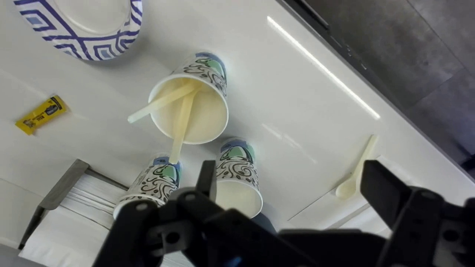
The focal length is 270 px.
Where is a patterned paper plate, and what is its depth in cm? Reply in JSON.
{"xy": [104, 48], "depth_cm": 34.4}
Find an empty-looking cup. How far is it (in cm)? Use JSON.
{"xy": [239, 198], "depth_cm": 37.9}
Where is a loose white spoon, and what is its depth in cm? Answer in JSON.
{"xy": [354, 178], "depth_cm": 47.5}
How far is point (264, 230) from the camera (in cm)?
8.8
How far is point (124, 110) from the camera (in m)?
0.43
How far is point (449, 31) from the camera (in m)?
1.14
